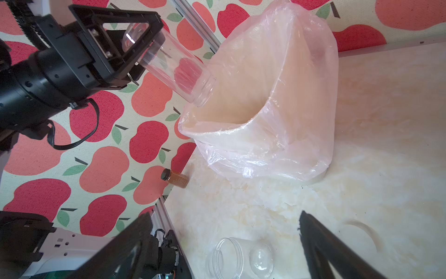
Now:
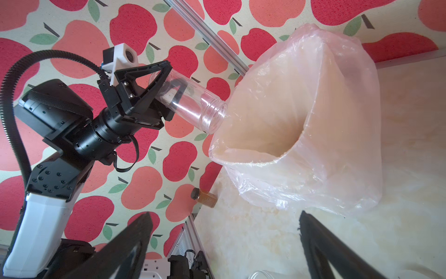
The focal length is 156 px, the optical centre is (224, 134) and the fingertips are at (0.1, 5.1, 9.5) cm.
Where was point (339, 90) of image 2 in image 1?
[305, 62]
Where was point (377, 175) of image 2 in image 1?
[330, 144]
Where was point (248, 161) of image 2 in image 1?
[216, 129]
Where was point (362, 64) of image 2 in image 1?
[326, 41]
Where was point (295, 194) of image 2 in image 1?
[259, 160]
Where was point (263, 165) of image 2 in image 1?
[231, 132]
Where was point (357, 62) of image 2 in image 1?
[322, 40]
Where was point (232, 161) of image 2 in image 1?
[202, 131]
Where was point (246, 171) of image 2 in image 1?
[215, 142]
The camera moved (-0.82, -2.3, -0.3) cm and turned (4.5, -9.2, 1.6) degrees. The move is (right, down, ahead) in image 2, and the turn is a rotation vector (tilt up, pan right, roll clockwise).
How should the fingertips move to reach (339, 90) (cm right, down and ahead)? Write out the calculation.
In image 1: (305, 62)
Lens distortion: small, but non-square pixels can throw off triangulation
Estimated depth ≈ 18.9 cm
Right of the camera ≈ 14.0 cm
Down from the camera ≈ -5.0 cm
Offset = (right, down, depth) - fingertips = (14.0, -5.0, 18.9) - (0.1, 5.1, 9.5) = (13.9, -10.1, 9.4) cm
Would the fingertips close on that exact spot? no
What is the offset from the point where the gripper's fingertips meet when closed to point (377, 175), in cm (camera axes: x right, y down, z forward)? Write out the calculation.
In image 1: (330, 144)
Lens distortion: small, but non-square pixels can throw off triangulation
Estimated depth ≈ 16.9 cm
Right of the camera ≈ 16.7 cm
Down from the camera ≈ 4.1 cm
Offset = (right, down, depth) - fingertips = (16.7, 4.1, 16.9) - (0.1, 5.1, 9.5) = (16.6, -1.0, 7.4) cm
Would the fingertips close on that exact spot? no
